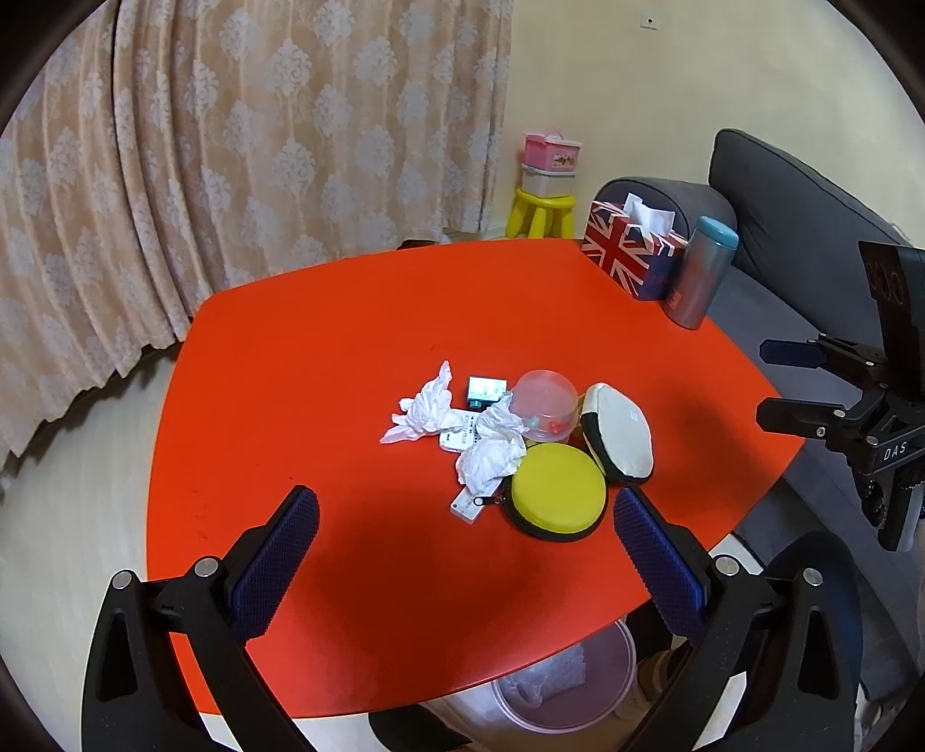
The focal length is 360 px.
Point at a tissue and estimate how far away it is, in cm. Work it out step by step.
Position in the image: (499, 450)
Endpoints: (469, 492), (514, 414)
Apparent span = sqrt((514 - 469)^2 + (492 - 414)^2) = 90 px
Real span ≈ 6.3 cm
Distance = focal length * real span / apparent span = 360 * 6.3 / 90 = 25.2 cm
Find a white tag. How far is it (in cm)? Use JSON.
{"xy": [451, 439], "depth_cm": 27.9}
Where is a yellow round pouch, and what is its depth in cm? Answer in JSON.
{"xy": [554, 497], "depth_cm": 22.9}
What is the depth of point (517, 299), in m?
0.438
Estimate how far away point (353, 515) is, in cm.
23.6
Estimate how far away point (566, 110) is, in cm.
116.8
